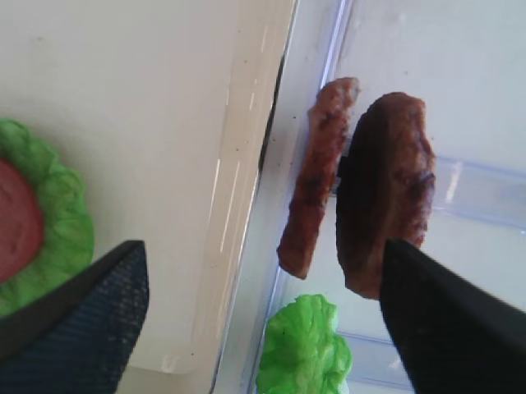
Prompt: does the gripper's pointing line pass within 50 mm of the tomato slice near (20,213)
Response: No

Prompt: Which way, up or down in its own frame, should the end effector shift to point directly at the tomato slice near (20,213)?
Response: Down

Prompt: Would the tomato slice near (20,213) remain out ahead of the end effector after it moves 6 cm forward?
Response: Yes

